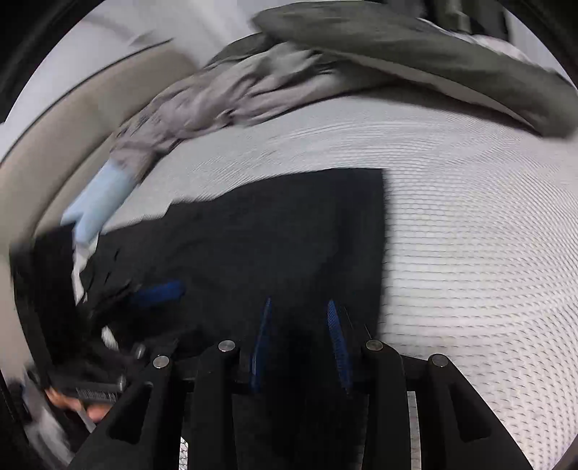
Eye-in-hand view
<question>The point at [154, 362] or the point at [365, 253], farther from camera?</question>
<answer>the point at [365, 253]</answer>
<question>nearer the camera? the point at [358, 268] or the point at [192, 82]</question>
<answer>the point at [358, 268]</answer>
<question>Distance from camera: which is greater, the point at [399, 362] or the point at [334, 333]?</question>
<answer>the point at [334, 333]</answer>
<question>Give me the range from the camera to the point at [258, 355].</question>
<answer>7.6 cm</answer>
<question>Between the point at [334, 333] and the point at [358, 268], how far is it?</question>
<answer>7.9 cm</answer>
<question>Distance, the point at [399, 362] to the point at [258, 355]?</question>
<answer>5.2 cm</answer>
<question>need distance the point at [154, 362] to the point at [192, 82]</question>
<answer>94.3 cm</answer>
